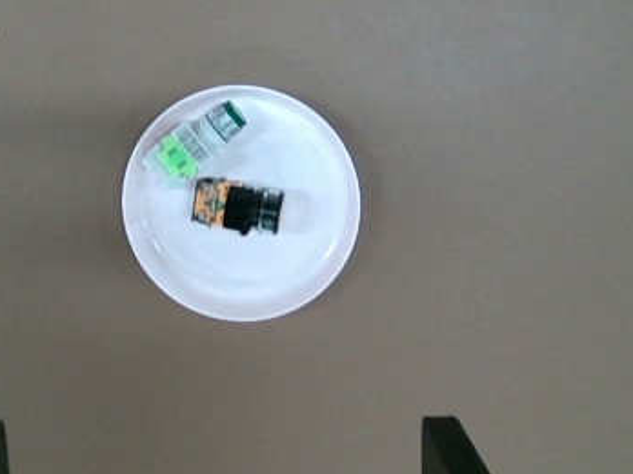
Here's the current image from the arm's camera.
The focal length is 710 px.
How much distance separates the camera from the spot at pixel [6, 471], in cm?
15.3
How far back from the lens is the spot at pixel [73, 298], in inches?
22.7
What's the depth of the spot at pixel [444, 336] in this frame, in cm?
58.2
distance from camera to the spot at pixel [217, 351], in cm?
58.7
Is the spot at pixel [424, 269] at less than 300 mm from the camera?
no
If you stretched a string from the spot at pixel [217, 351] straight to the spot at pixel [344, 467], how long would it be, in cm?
14.5
